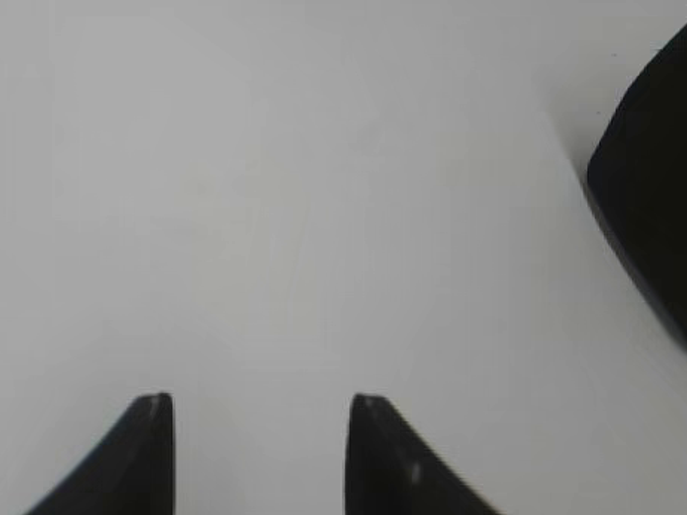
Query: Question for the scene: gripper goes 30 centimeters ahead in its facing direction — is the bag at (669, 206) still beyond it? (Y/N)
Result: N
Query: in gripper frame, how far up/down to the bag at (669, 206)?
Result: down: 3.1 centimeters
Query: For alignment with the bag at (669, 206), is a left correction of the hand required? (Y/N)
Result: N
